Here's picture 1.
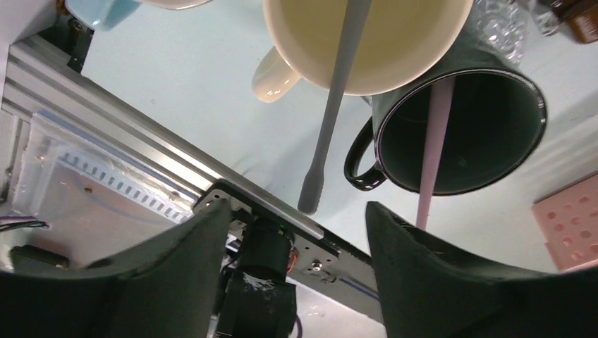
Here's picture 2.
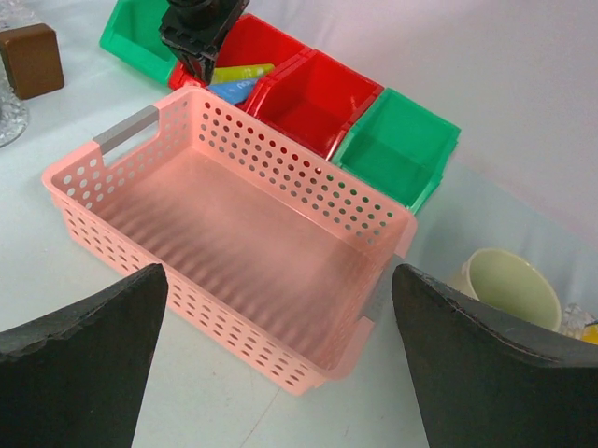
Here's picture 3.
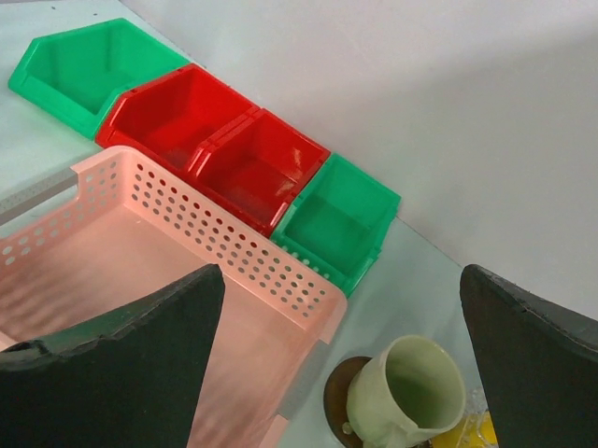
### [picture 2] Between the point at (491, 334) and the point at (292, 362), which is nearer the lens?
the point at (491, 334)

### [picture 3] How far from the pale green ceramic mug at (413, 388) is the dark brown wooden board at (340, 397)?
~7.5 cm

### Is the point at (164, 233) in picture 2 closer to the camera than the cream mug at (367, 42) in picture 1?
no

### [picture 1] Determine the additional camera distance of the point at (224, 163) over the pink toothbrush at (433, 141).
~13.3 cm

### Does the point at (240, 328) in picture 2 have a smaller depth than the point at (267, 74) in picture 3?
yes

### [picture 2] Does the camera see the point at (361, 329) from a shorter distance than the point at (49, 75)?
yes

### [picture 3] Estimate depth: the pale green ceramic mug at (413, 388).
~39.8 cm

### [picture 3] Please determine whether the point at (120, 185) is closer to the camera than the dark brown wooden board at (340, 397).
no

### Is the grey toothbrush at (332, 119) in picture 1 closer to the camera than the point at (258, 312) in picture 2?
yes

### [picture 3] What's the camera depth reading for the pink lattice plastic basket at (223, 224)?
~44.3 cm

